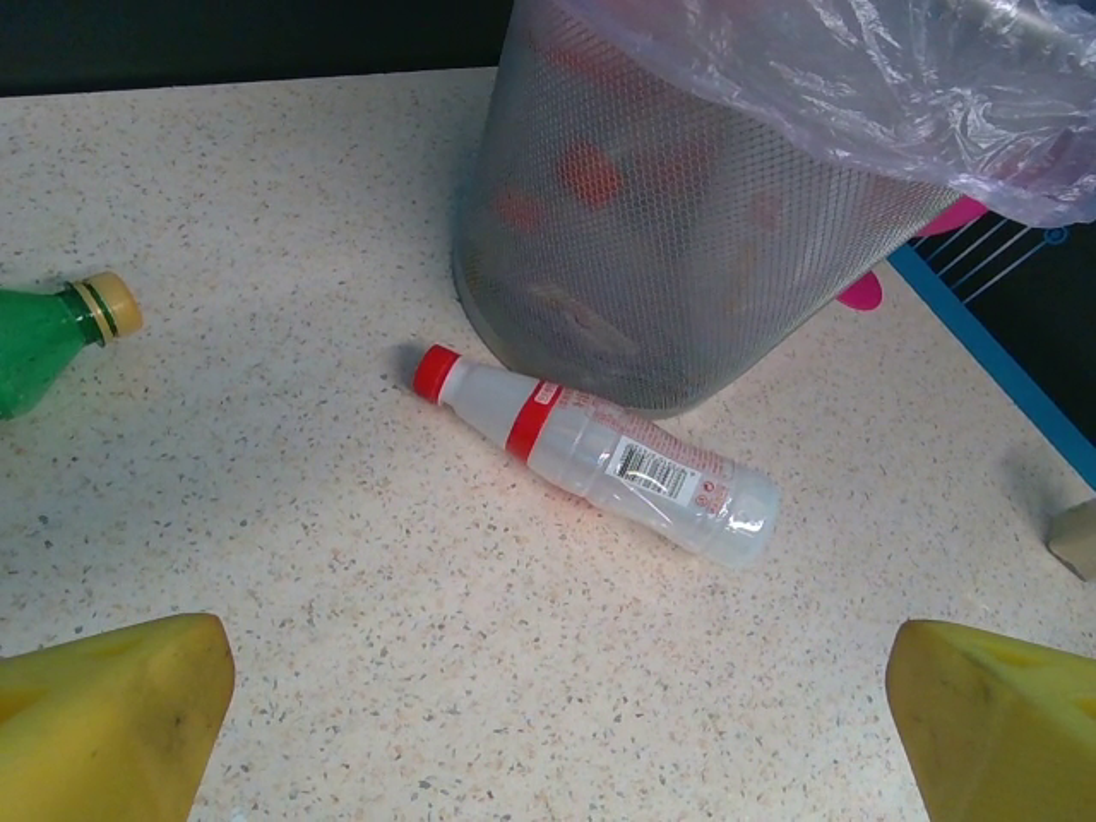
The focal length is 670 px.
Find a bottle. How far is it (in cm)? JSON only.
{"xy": [713, 506], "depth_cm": 34.0}
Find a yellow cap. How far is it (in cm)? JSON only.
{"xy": [112, 303], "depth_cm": 30.0}
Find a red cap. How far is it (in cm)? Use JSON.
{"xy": [439, 360], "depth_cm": 36.2}
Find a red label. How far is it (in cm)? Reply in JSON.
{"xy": [542, 401], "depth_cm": 35.2}
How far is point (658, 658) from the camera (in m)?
0.348
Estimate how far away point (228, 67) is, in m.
0.453
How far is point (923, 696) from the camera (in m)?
0.085
